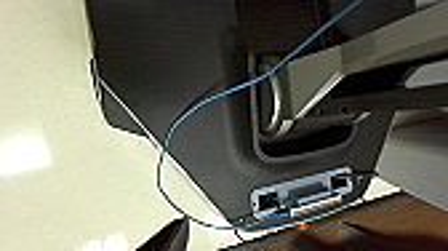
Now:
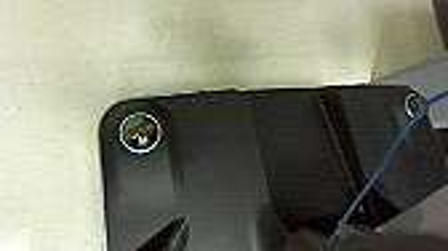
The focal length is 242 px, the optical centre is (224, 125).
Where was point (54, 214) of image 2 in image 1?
[53, 59]
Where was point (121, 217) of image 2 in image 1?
[103, 19]
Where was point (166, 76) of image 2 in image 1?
out of view
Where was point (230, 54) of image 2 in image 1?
out of view
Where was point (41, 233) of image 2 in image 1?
[45, 74]
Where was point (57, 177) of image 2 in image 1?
[50, 25]
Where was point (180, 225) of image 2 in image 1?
on the gripper
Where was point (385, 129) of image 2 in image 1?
out of view
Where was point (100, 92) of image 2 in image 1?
out of view
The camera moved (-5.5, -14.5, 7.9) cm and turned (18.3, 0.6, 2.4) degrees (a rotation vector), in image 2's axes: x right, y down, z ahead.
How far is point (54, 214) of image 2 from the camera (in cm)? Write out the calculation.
Match in image 1: (53, 59)
Lens distortion: small
With the camera's turn undone = (53, 59) rotated by (-18.3, -0.6, -2.4) degrees = (53, 145)
Shift in y = 145 − 214 = -69 px
Pixels from centre = 145 − 125 = 20 px
Depth = (focal length × move down − pixels from centre × move ahead) ÷ shift = (242 × (-14.5) − 20 × 7.9) ÷ (-69) = (-3509 − 158) ÷ (-69) = -3667 ÷ (-69) = 53.1 cm
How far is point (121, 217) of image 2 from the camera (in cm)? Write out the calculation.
Match in image 1: (103, 19)
Lens distortion: small
With the camera's turn undone = (103, 19) rotated by (-18.3, -0.6, -2.4) degrees = (107, 107)
Shift in y = 107 − 217 = -110 px
Pixels from centre = 107 − 125 = -18 px
Depth = (focal length × move down − pixels from centre × move ahead) ÷ shift = (242 × (-14.5) − (-18) × 7.9) ÷ (-110) = (-3509 − (-142.2)) ÷ (-110) = -3366.8 ÷ (-110) = 30.6 cm
